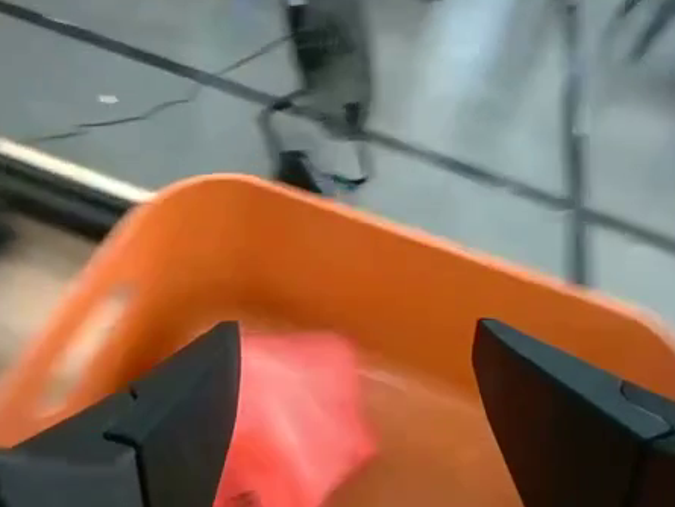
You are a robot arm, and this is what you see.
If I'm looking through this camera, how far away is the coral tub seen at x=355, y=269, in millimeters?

Approximately 189 millimeters.

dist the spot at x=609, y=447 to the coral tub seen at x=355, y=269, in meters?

Approximately 0.128 meters.

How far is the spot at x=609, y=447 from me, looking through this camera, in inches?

Approximately 2.6 inches.

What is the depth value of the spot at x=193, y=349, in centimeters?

Approximately 8.7 centimeters.

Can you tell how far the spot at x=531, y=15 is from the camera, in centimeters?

Approximately 271.0 centimeters.

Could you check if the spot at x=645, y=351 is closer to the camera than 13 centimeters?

No.

